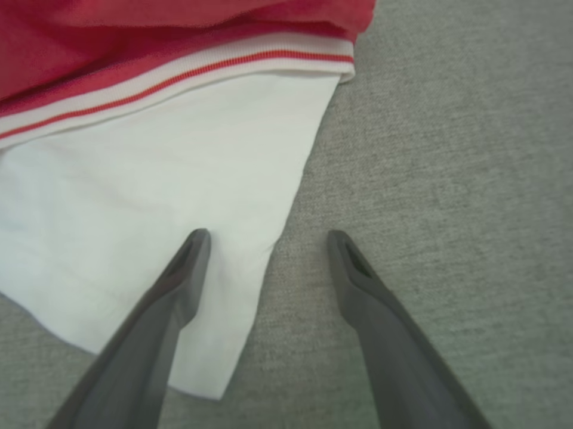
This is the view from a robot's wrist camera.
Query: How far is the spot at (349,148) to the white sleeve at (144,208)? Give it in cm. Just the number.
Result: 7.6
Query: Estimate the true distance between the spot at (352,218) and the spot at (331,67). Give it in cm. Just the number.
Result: 6.0
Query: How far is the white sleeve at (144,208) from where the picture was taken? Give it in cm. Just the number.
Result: 10.0
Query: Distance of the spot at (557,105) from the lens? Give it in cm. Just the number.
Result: 11.2
